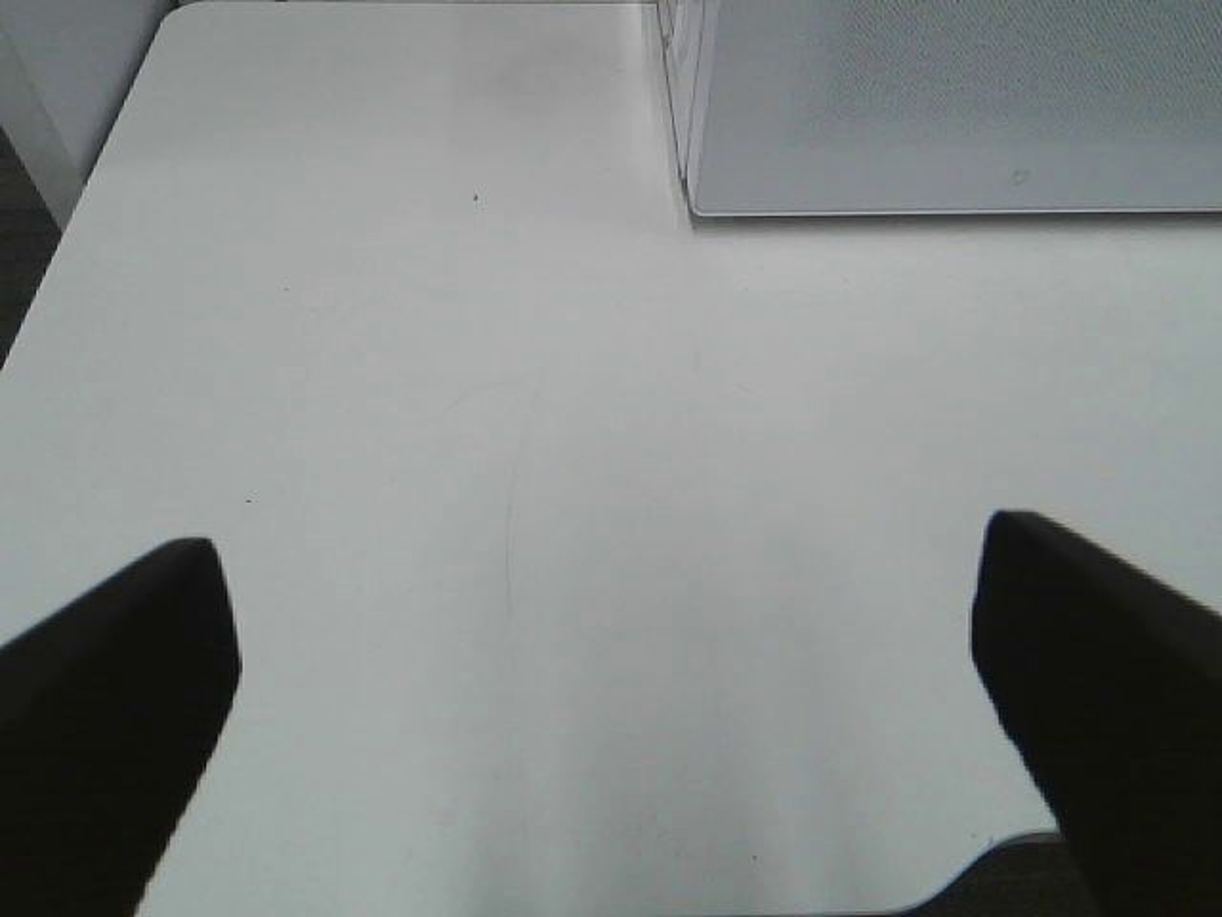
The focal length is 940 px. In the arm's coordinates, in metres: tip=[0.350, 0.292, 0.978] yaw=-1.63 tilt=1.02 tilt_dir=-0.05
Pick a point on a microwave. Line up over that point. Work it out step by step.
Microwave: at (812, 106)
Spot straight below the gripper: below the image
Gap right in the image: about 0.104 m
Gap up in the image: about 0.373 m
Image right, in the arm's axes = (cos(yaw), sin(yaw)) = (cos(-1.63), sin(-1.63)) = (-0.059, -0.998)
Image up, in the arm's axes = (-sin(yaw), cos(yaw)) = (0.998, -0.059)
Move = gap right * image right + gap up * image up = 0.104 * (-0.059, -0.998) + 0.373 * (0.998, -0.059) = (0.366, -0.126) m
Target = tip + move = (0.350, 0.292) + (0.366, -0.126) = (0.716, 0.166) m
Distance to move = sqrt(0.366^2 + (-0.126)^2) = 0.387 m
Lined up before the move (within 0.02 m)? 0.387 >= 0.02, so no
